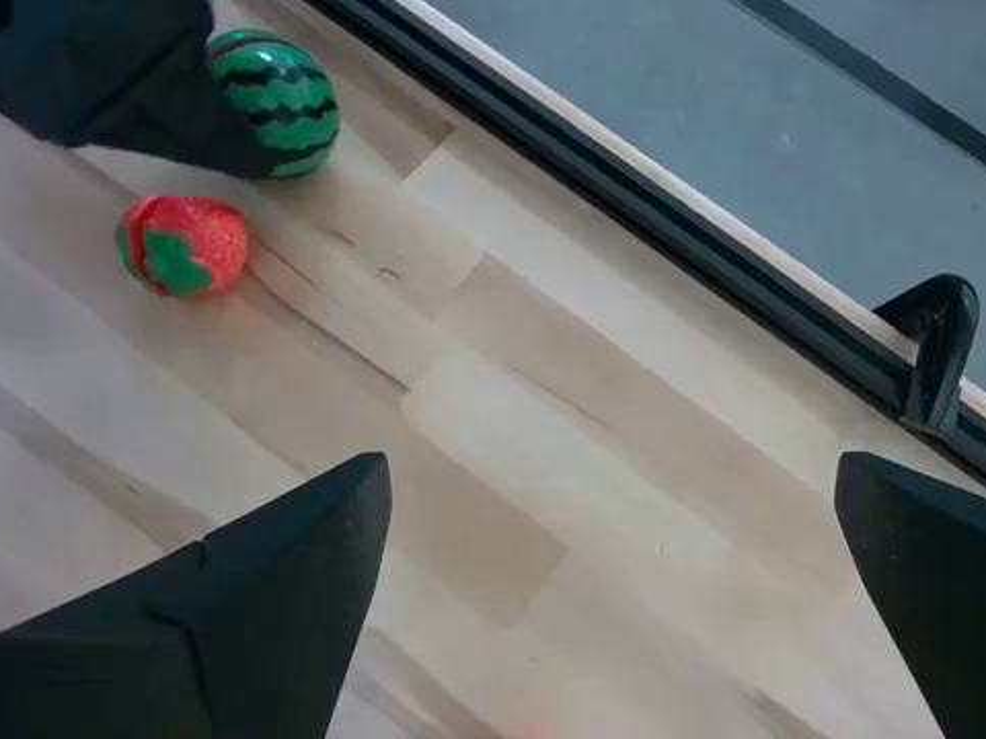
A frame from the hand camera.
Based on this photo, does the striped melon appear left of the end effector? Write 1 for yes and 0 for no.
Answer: 1
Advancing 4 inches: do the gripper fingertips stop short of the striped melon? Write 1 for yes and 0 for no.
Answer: 1
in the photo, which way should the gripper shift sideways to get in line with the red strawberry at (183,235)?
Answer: left
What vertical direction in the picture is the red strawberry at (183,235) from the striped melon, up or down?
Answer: down
